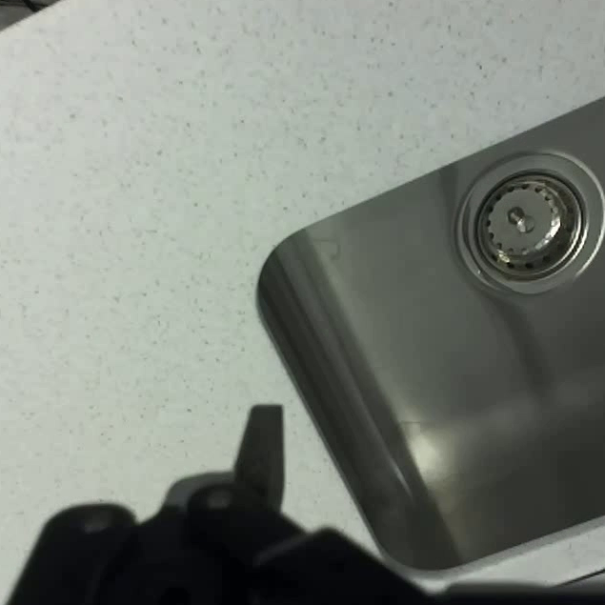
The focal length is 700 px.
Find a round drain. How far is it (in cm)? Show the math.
Location: (530, 237)
Opposite edges: (462, 208), (601, 235)
Size in the image = sqrt((601 - 462)^2 + (235 - 208)^2) = 142 px
Physical size: about 11.4 cm
Distance from the camera = focal length * physical size / size in the image = 700 * 11.4 / 142 = 56.2 cm
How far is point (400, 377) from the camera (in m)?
0.591
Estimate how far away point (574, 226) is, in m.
0.559
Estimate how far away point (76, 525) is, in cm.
10.5
